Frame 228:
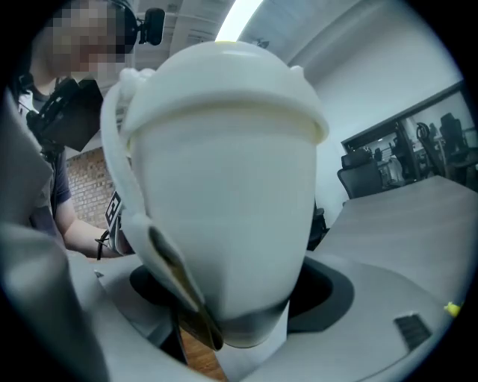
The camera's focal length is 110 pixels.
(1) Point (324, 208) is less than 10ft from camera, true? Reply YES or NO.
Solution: YES.
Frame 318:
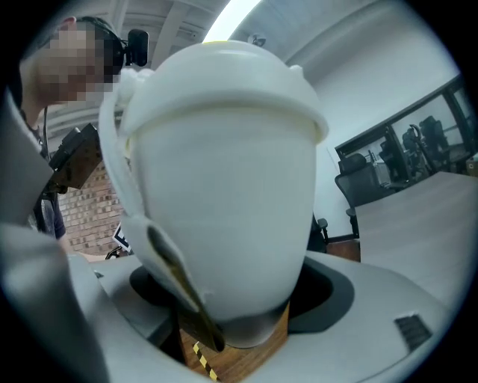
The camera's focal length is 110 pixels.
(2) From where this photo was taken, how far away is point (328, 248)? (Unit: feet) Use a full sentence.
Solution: Measured from the camera, point (328, 248) is 4.4ft away.
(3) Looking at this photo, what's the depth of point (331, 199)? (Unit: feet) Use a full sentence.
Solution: Relative to the camera, point (331, 199) sits at a depth of 4.4ft.
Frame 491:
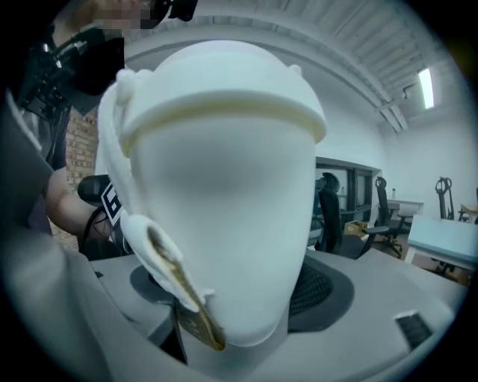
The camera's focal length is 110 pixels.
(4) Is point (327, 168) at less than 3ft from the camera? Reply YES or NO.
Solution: NO.
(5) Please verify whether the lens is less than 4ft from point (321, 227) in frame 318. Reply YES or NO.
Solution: YES.
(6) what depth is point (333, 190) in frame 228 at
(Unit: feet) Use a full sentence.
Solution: Point (333, 190) in frame 228 lies at roughly 4.6ft from the camera.
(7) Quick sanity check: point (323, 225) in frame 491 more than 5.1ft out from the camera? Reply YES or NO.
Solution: NO.
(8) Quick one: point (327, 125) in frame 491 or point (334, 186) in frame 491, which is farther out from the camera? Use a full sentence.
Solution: Out of point (334, 186) in frame 491 and point (327, 125) in frame 491, the one further from the camera is point (327, 125) in frame 491.
